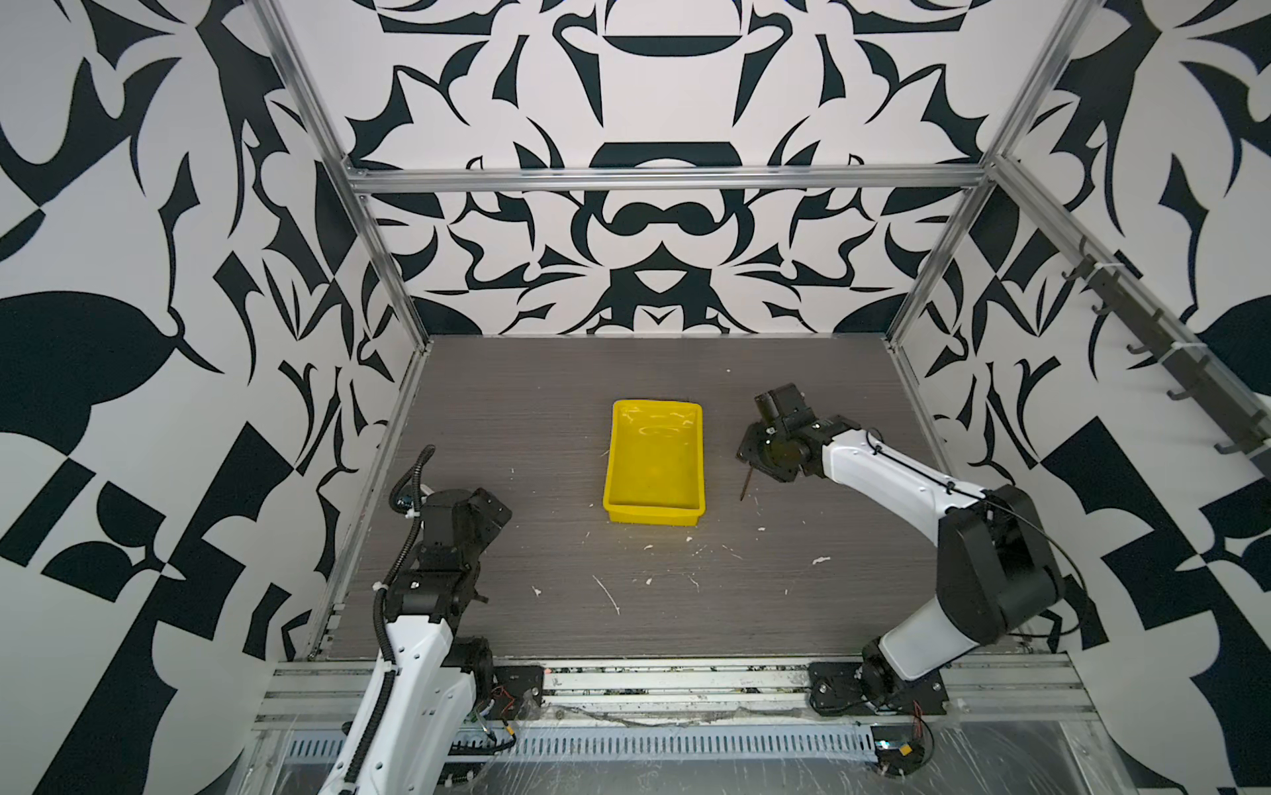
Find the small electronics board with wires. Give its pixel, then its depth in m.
(899, 747), 0.714 m
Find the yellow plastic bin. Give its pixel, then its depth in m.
(653, 476), 0.992 m
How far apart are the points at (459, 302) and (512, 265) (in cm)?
17.8
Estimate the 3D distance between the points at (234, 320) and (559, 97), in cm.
61.2
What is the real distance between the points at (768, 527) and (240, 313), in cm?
91.0
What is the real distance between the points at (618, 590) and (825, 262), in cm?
81.8
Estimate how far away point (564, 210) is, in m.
1.027
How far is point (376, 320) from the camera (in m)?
1.104
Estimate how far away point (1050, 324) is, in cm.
81.9
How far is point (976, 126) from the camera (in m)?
0.901
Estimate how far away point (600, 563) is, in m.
0.885
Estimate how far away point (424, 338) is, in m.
1.269
